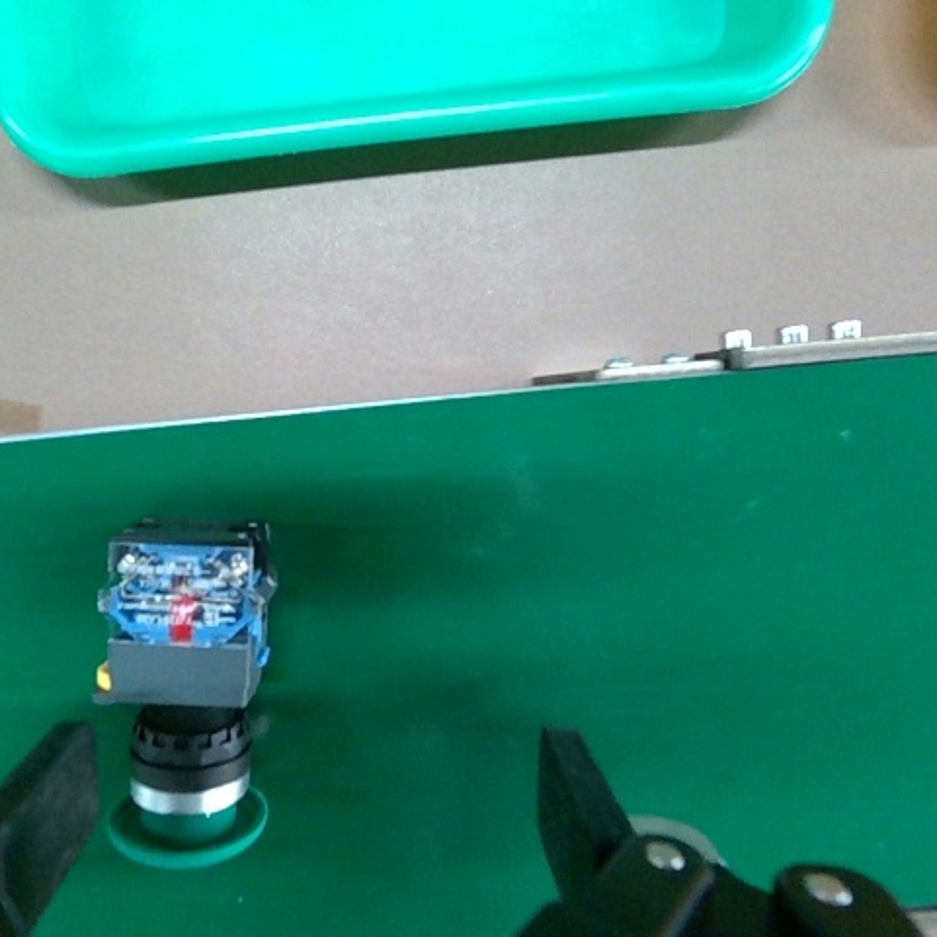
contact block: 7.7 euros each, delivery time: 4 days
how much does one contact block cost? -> 7.7 euros
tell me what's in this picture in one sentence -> a push-button switch with a green cap lies on a dark green surface between black gripper fingers, with part of a bright green tray on a brownish surface at the top.
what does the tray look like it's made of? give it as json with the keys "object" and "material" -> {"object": "tray", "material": "plastic"}
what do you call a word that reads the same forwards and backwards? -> it's called a palindrome.
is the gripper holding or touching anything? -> no, it doesn't look like it
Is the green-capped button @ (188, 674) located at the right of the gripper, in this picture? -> No
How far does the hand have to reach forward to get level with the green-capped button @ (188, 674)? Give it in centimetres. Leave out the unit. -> 0.7
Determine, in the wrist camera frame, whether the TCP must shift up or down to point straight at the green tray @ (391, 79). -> up
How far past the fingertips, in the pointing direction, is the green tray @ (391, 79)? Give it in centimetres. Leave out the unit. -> 10.3
